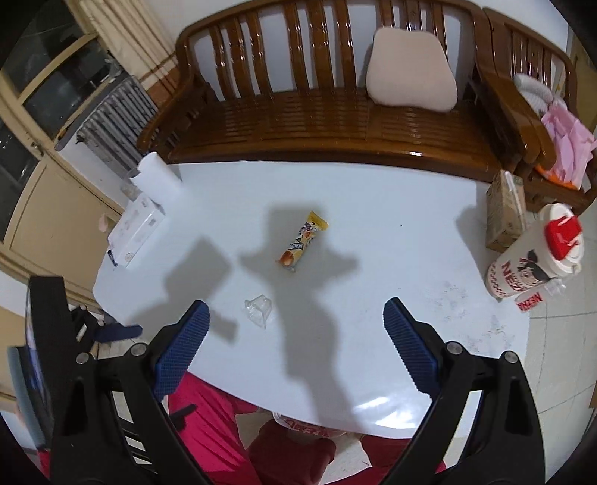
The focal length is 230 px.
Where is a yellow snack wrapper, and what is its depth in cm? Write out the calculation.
Location: (301, 241)
Edge pixels: (287, 268), (320, 217)
Apparent size = √((320 − 287)² + (268 − 217)²) = 61 px
Actual size ≈ 10.0 cm
Distance = focal length × actual size ÷ apparent size = 230 × 10.0 ÷ 61 = 37.7 cm
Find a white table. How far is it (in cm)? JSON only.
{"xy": [373, 231], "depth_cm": 38.3}
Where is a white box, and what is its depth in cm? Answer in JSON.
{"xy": [136, 231], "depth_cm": 47.5}
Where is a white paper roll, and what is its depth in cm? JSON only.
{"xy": [159, 177], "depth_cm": 47.9}
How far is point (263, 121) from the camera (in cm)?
99.2
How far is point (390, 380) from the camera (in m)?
0.28
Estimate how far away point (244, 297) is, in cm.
38.6
